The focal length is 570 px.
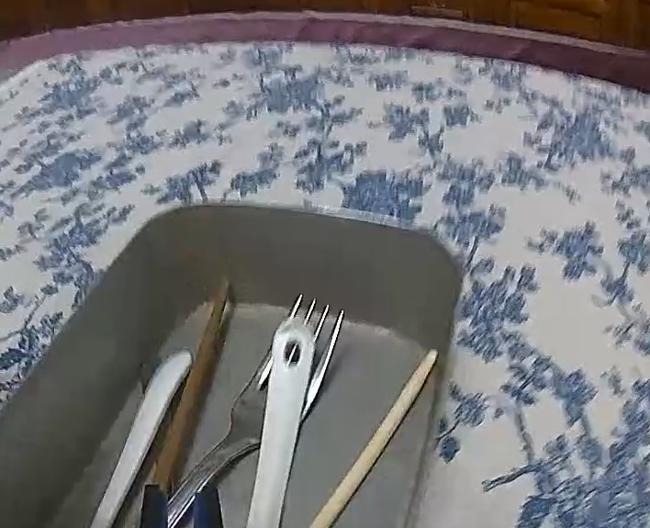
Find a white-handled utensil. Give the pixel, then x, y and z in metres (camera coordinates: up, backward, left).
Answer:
(279, 427), at (-0.057, -0.191, 0.015)

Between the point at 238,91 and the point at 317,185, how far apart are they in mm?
179

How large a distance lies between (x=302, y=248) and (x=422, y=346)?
0.203 ft

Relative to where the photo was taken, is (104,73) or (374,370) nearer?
(374,370)

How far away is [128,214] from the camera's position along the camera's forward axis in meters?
0.32

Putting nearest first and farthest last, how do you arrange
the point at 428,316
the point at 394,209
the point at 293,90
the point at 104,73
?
1. the point at 428,316
2. the point at 394,209
3. the point at 293,90
4. the point at 104,73

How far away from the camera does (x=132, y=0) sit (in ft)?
4.06

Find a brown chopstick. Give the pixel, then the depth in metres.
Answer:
(206, 363), 0.217 metres

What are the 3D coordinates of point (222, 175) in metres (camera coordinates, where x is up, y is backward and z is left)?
(0.056, -0.350, 0.062)

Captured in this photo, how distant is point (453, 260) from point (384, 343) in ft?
0.18

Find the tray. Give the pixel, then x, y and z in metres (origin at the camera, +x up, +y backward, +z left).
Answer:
(17, 409), at (-0.043, -0.149, 0.092)

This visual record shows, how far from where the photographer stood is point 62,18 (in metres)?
1.31

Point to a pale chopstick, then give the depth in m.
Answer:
(375, 445), 0.192 m

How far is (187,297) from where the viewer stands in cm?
24.3

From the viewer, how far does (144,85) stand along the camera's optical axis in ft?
1.65

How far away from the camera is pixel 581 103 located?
0.45 metres

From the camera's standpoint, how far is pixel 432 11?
106.8 cm

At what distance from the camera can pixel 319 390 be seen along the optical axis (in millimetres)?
209

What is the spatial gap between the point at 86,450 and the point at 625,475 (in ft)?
0.68

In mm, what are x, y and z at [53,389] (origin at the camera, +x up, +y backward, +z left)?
(-40, -166, 88)
